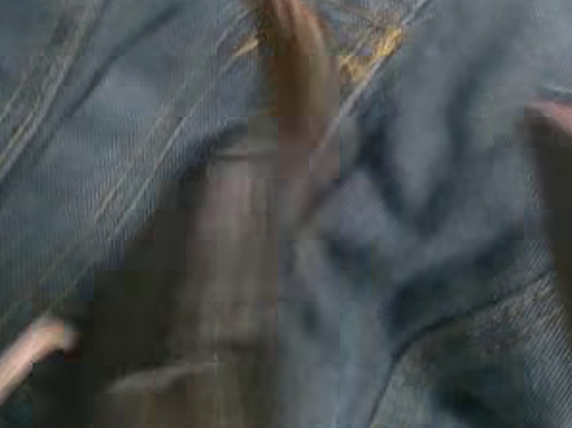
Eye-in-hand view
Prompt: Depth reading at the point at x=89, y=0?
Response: 17 cm

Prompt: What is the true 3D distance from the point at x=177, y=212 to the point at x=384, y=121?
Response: 11 cm

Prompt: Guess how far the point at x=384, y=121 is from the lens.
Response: 18 cm

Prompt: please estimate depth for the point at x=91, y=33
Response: 17 cm

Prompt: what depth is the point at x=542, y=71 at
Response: 18 cm

